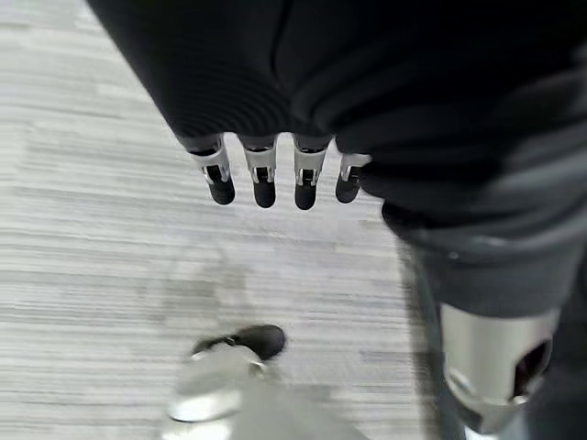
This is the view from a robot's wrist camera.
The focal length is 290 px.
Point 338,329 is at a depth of 62.3 centimeters.
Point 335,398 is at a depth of 57.9 centimeters.
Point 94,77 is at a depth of 75.7 centimeters.
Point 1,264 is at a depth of 57.5 centimeters.
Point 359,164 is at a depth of 12.0 centimeters.
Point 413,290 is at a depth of 67.4 centimeters.
